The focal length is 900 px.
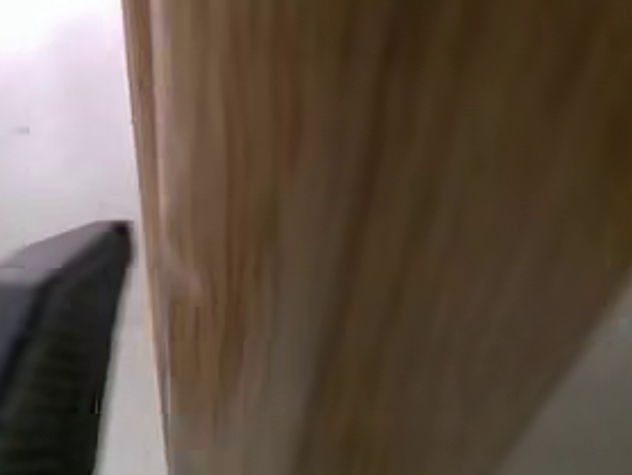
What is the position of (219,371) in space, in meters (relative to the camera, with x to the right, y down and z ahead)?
(-0.009, 0.012, 0.086)

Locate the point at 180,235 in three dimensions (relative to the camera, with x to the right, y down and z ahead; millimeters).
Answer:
(-11, 0, 76)

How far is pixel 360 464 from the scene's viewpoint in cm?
9.4

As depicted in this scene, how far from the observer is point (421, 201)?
0.064 metres

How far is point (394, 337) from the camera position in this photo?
0.077 m

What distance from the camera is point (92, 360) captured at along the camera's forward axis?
0.085 metres

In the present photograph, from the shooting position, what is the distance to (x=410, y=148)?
0.061 m

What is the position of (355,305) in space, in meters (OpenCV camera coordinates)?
(0.003, 0.005, 0.073)

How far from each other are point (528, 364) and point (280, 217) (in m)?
0.032

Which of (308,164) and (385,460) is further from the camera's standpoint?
(385,460)

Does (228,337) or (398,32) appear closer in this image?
(398,32)

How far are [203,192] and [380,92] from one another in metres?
0.018

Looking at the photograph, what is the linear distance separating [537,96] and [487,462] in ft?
0.168

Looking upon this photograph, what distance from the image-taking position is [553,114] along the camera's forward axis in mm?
61

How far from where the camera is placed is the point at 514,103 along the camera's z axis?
0.060m

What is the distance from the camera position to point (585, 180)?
66 millimetres

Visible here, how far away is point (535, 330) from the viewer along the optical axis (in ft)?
0.266

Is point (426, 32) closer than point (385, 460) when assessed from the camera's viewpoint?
Yes

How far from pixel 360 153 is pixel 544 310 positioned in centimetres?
2.7

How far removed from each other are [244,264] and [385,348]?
0.049ft
